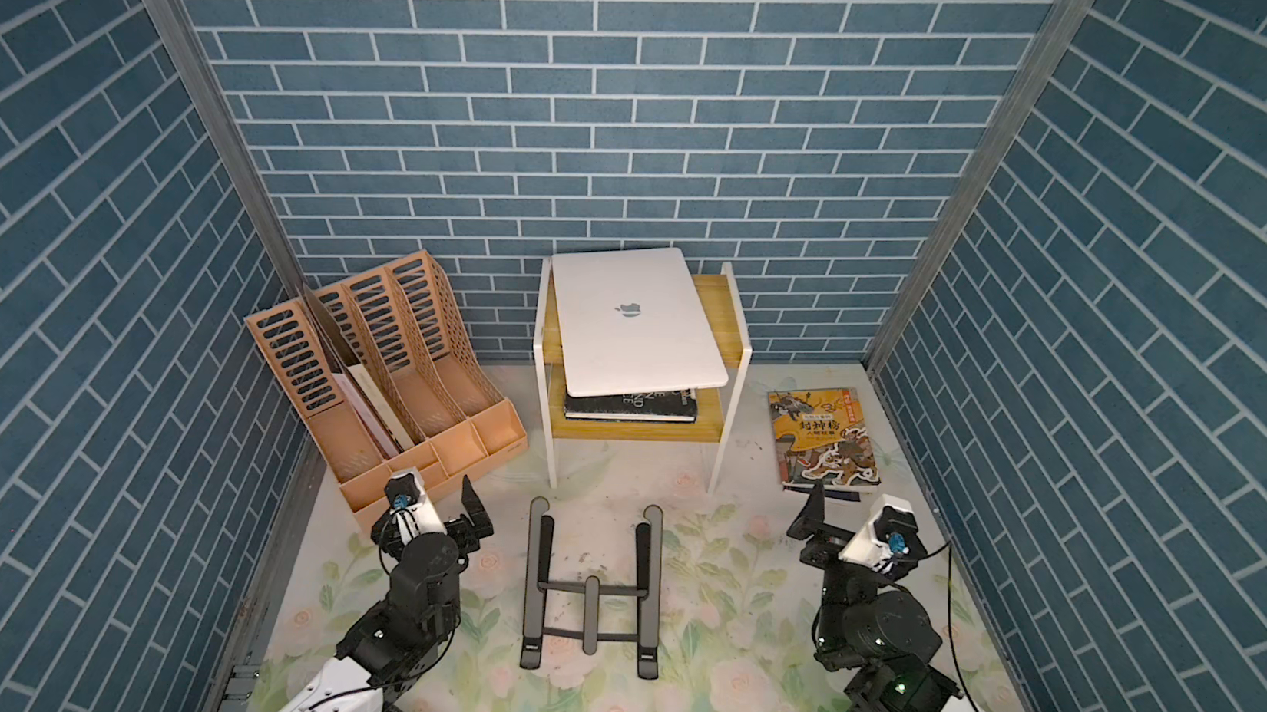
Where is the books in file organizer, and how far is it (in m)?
(389, 440), 0.940 m
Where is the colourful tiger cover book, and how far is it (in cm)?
(824, 437), 108.4 cm
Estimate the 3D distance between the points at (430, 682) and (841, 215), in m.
1.029
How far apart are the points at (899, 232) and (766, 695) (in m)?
0.828
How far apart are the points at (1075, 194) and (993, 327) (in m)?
0.220
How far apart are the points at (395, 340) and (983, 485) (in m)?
1.085
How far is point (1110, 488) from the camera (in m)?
0.709
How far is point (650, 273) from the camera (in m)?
0.879
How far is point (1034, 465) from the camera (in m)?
0.829
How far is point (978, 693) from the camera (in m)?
0.815
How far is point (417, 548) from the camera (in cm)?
59.0
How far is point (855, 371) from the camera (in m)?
1.241
